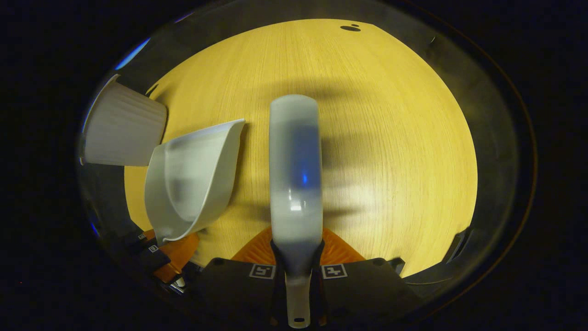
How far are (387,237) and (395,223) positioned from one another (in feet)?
0.076

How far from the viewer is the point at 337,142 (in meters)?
0.154

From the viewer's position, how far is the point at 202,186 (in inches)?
7.40

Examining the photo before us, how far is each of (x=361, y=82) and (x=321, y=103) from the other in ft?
0.231

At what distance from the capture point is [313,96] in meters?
0.156

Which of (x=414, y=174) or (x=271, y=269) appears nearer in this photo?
(x=271, y=269)

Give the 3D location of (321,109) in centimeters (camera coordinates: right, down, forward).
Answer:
(3.5, -9.2, 15.5)

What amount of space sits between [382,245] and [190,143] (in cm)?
31.4

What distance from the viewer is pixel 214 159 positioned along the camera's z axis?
0.185 meters

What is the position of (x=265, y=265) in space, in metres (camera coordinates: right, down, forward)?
(-0.014, 0.054, 0.071)

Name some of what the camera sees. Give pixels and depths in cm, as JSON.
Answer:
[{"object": "desktop", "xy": [390, 138], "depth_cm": 14.1}, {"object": "dustpan", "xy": [195, 179], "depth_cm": 19.1}, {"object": "broom", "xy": [295, 170], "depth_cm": 9.4}]

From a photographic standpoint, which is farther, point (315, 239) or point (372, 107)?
point (372, 107)

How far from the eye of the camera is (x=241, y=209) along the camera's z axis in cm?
17.8

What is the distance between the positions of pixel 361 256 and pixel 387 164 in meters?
0.116

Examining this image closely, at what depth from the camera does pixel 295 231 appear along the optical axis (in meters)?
0.093

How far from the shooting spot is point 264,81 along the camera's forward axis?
0.167m

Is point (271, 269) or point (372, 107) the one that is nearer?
point (271, 269)

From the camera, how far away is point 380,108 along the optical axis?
141 millimetres
